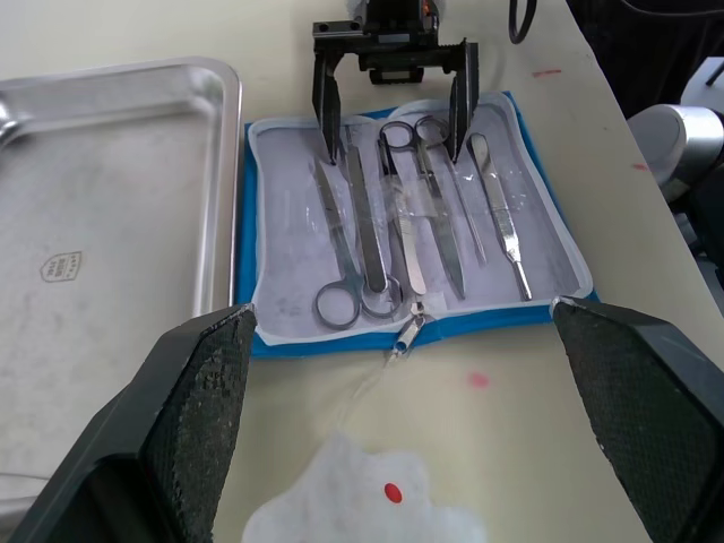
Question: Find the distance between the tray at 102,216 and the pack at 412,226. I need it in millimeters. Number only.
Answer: 191

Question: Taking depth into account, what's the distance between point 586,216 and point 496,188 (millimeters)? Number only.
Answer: 53

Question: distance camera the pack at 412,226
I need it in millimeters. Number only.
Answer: 251

